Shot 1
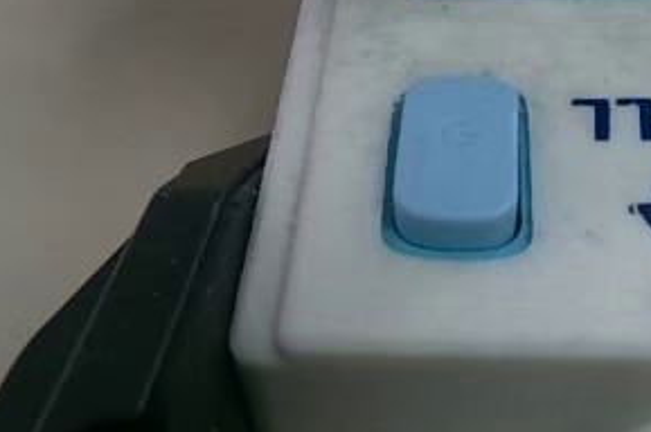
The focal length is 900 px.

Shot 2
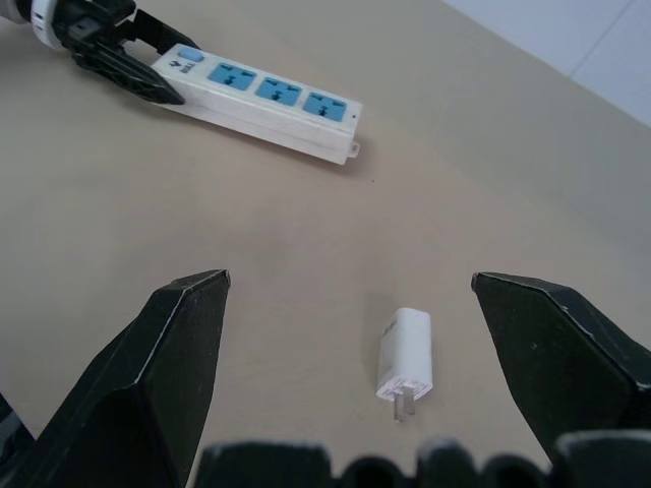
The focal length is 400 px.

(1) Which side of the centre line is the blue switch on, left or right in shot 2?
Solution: left
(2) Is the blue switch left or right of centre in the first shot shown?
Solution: right
